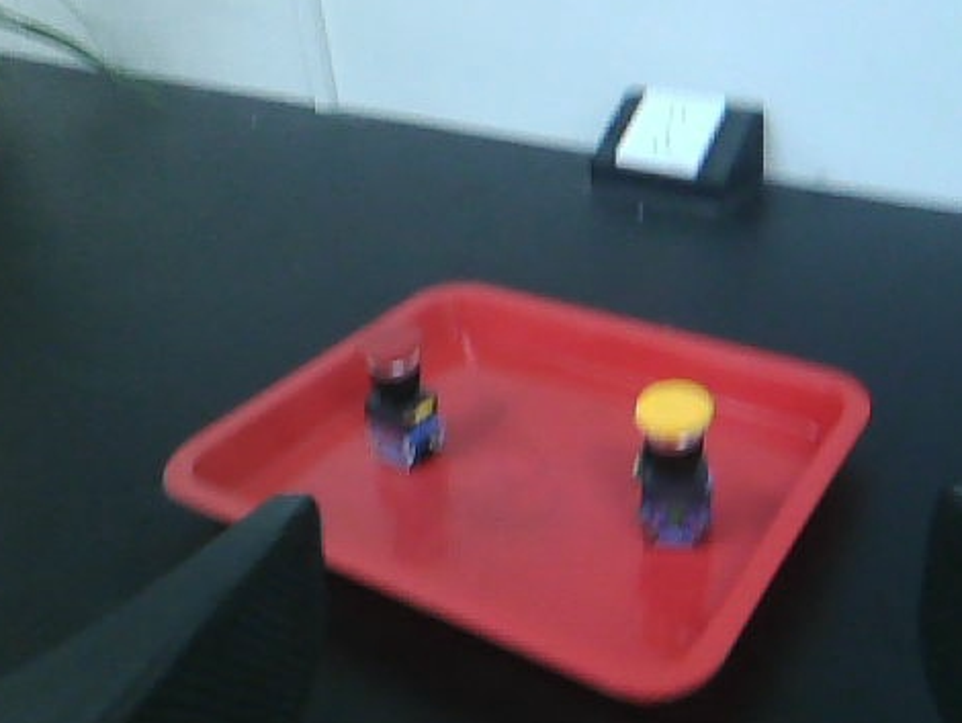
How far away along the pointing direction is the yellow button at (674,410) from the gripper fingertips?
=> 34.1 cm.
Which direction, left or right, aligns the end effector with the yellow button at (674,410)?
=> Right.
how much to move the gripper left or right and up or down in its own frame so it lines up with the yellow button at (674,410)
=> Right by 3.0 cm and down by 15.1 cm.
